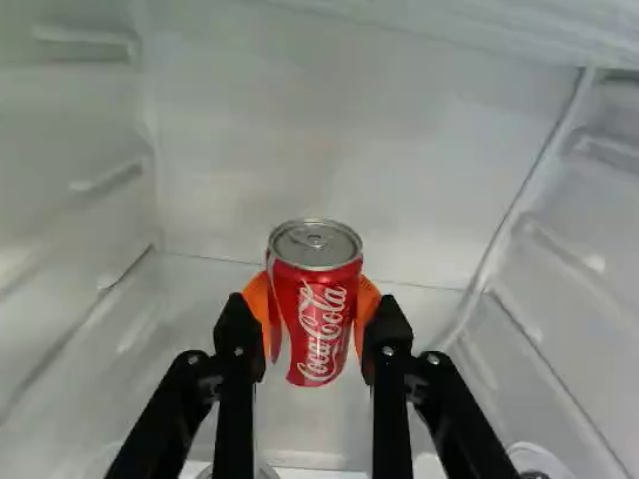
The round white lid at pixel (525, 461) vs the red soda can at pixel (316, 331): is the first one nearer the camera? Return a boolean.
false
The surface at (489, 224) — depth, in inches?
around 11.8 in
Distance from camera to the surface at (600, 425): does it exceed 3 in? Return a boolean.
true
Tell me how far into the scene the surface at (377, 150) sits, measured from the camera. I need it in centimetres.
around 26.2 cm
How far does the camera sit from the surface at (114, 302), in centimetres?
around 23.7 cm
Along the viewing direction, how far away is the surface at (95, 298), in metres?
around 0.214 m
